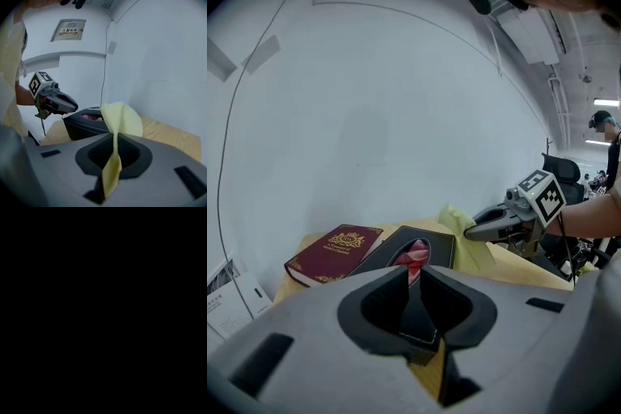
* **the spot at pixel (106,141) distance to camera:** 7.9 cm.
* **the spot at pixel (115,125) distance to camera:** 10.5 cm.
* **the spot at pixel (163,128) distance to camera:** 20.3 cm.
* **the spot at pixel (135,58) distance to camera:** 44.0 cm.
* **the spot at pixel (138,85) distance to camera:** 45.2 cm.
* **the spot at pixel (125,70) distance to camera:** 57.5 cm.
* **the spot at pixel (138,86) distance to camera:** 45.5 cm.
